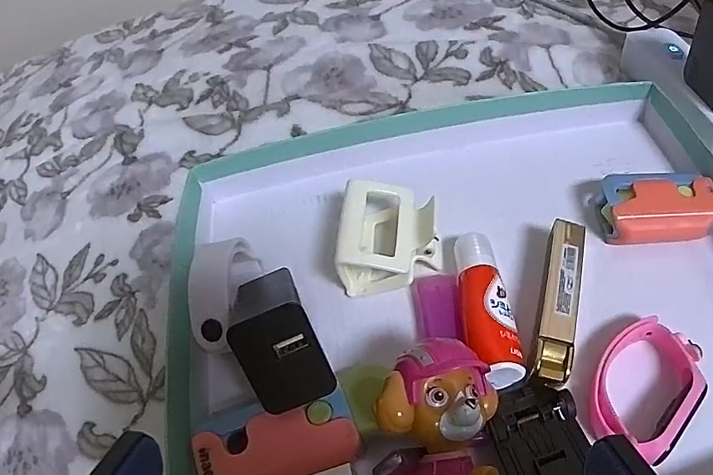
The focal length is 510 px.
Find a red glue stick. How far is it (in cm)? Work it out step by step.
Position in the image: (486, 310)
Edge pixels: (461, 317), (510, 304)
Apparent size = sqrt((510 - 461)^2 + (317 - 304)^2) = 51 px
Real size ≈ 2.2 cm
Depth = focal length * real size / apparent size = 510 * 2.2 / 51 = 22.0 cm
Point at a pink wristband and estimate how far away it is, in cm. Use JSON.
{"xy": [675, 347], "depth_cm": 19.9}
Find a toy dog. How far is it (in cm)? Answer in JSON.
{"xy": [440, 399], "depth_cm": 17.2}
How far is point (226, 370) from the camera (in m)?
0.24
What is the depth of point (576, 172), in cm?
27.4
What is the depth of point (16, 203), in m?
0.35
